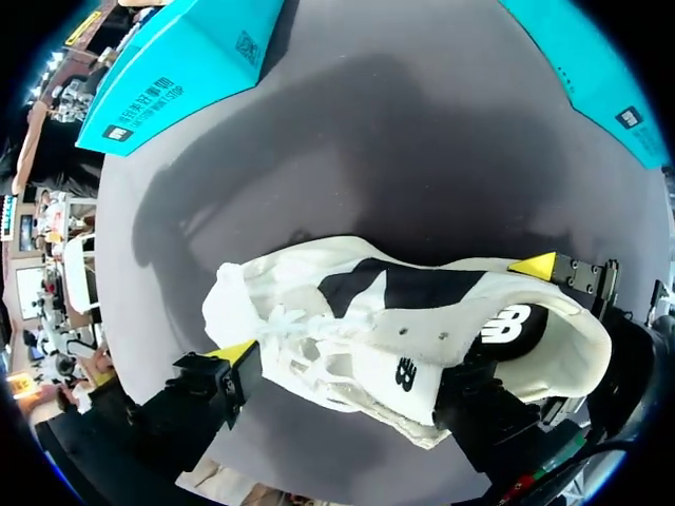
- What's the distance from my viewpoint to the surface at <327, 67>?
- 17.2cm
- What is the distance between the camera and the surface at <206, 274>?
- 21.8cm
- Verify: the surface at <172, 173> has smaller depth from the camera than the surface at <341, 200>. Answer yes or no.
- no
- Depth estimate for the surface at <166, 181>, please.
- 23.2cm
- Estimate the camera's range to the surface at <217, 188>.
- 20.8cm
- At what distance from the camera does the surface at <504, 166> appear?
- 14.3cm
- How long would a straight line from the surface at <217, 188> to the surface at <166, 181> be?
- 11.6cm
